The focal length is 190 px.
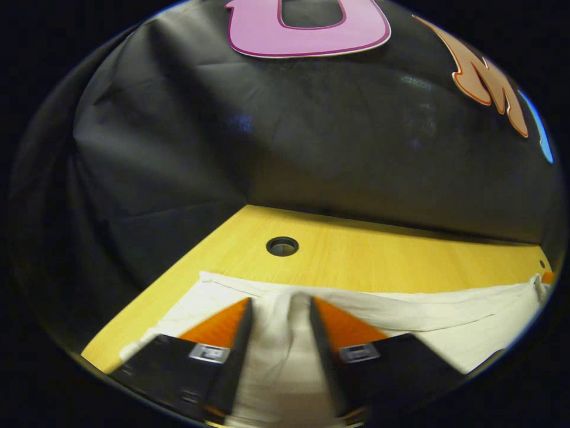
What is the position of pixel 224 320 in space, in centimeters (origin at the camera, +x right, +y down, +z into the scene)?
(-3.4, 6.9, 8.9)

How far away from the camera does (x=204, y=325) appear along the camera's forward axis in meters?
0.079

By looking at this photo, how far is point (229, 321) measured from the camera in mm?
88

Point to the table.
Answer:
(379, 255)

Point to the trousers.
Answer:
[439,315]

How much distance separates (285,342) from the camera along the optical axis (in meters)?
0.095

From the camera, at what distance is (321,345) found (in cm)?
6.4

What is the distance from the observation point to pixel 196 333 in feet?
0.226

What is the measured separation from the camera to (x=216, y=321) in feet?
0.283

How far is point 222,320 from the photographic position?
88 mm

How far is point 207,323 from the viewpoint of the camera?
81mm
